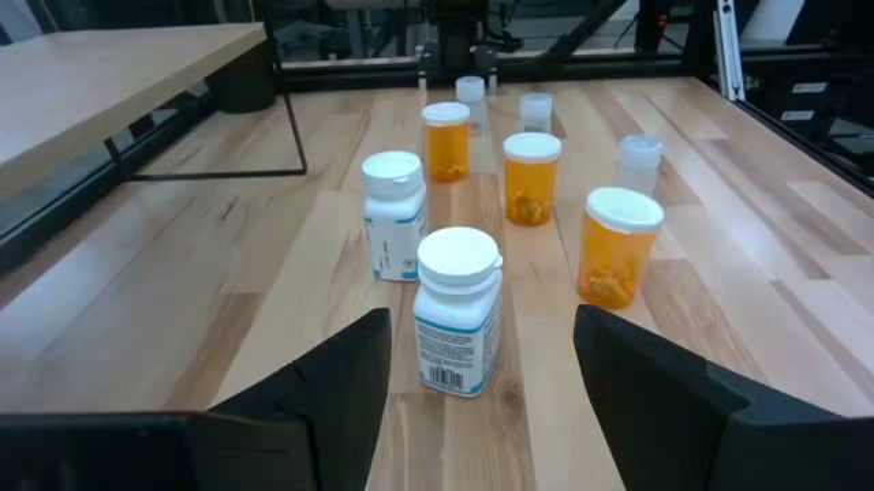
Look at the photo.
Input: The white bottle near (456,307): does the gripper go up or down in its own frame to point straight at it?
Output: Down.
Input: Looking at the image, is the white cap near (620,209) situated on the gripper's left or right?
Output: Right.
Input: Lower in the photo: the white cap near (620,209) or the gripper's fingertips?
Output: The gripper's fingertips.
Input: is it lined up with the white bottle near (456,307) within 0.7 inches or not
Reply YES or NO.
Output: NO.
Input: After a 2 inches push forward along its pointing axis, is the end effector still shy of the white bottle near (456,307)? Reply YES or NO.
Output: YES.
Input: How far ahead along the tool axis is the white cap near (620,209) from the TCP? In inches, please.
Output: 6.2 inches.
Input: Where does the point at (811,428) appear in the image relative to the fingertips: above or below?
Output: Below.
